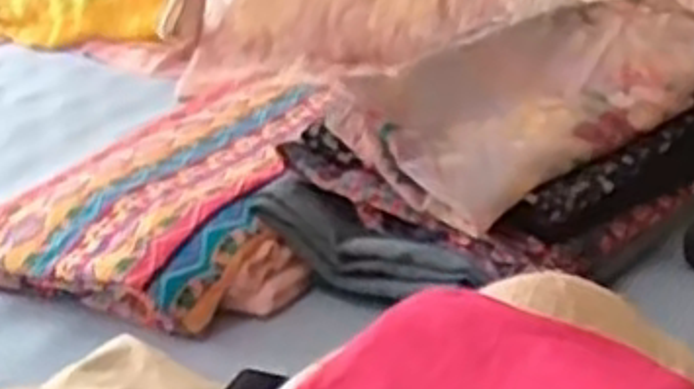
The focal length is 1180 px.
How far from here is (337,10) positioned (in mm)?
1204

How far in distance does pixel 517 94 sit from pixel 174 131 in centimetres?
31.8

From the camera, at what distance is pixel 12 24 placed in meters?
1.49

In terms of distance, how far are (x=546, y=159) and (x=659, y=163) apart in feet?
0.29

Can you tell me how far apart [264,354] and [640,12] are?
382mm

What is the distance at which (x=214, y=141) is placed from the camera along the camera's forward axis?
3.119ft

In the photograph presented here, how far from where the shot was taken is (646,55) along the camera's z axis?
81.7 cm

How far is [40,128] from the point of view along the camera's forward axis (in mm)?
1191

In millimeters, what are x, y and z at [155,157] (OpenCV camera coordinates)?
(-148, -29, 933)

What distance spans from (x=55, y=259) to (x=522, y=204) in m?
0.33

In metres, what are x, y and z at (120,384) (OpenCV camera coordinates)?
(-0.133, 0.112, 0.705)

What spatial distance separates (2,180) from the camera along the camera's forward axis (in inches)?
41.11

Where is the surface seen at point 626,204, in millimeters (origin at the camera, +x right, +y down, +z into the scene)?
(182, 6, 753)

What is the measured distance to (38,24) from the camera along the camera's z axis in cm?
146.0

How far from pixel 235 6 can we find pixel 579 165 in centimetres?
62.7

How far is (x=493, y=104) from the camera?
787 millimetres

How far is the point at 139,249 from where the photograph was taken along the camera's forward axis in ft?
2.56

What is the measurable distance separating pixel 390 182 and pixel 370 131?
3.6cm
